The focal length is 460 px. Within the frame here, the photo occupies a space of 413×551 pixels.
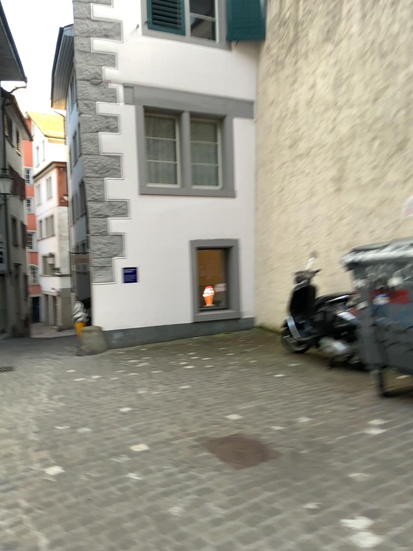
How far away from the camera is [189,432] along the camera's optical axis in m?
3.42

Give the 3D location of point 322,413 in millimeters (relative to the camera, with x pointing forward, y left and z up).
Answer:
(3566, -915, -1123)

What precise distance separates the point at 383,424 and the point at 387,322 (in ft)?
2.65

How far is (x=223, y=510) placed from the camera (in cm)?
231

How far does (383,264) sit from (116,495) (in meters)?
2.65

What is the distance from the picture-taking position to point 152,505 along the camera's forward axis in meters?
2.42

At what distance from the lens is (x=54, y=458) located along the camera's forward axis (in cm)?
318

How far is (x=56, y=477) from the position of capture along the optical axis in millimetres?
2865

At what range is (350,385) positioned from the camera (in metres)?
4.26

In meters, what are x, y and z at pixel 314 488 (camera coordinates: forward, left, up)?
(2.42, -0.58, -1.16)

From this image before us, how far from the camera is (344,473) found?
2.55 metres

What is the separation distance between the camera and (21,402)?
477cm

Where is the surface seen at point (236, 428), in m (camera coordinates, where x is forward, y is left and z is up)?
(3.43, -0.23, -1.19)

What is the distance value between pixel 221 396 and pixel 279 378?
79 centimetres

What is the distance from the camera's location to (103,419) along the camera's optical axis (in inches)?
155
